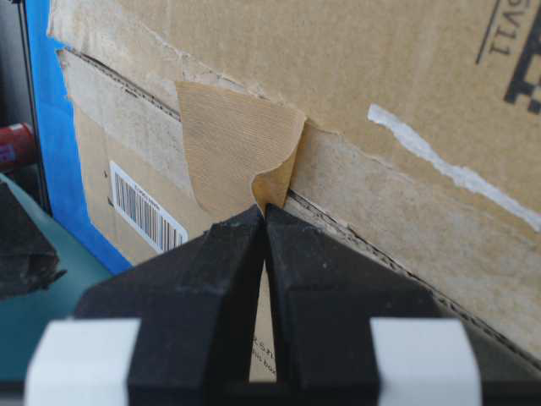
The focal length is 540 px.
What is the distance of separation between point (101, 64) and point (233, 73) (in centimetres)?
9.2

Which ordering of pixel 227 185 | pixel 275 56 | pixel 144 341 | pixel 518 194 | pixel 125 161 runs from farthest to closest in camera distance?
pixel 125 161, pixel 227 185, pixel 275 56, pixel 518 194, pixel 144 341

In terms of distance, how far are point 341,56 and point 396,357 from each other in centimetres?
8.5

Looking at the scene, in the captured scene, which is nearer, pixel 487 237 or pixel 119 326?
pixel 119 326

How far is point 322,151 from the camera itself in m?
0.143

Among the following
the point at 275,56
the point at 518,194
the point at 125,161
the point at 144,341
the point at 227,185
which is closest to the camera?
the point at 144,341

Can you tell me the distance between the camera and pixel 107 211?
27.9cm

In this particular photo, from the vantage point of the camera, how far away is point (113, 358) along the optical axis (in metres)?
0.063

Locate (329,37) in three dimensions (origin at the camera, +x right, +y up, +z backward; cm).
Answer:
(1.7, 4.0, -13.1)

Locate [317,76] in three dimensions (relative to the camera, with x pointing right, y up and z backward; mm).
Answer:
(14, 32, -138)

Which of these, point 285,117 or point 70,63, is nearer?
point 285,117

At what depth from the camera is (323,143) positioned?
0.467ft

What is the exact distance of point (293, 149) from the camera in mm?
152

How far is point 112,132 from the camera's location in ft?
0.791

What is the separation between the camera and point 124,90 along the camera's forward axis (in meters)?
0.219

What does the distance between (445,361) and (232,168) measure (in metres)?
0.126

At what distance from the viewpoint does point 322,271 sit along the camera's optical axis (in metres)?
0.087

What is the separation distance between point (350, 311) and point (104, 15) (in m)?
0.184

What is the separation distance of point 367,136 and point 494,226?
0.119 ft

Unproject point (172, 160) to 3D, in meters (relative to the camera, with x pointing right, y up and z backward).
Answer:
(-0.034, 0.015, -0.208)

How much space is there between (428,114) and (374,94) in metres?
0.015

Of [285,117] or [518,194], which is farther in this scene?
[285,117]

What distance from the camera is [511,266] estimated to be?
0.112 metres
